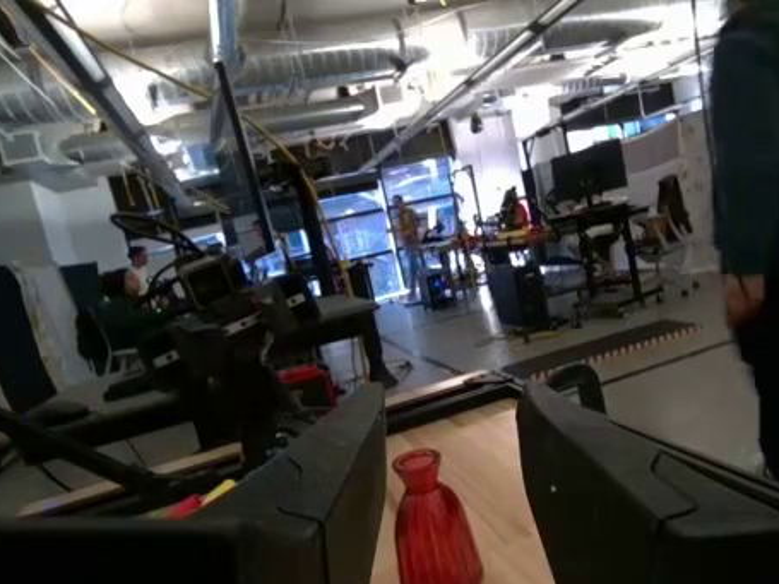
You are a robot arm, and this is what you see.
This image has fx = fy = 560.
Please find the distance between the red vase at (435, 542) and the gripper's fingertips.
approx. 318 mm
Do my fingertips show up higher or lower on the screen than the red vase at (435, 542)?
higher
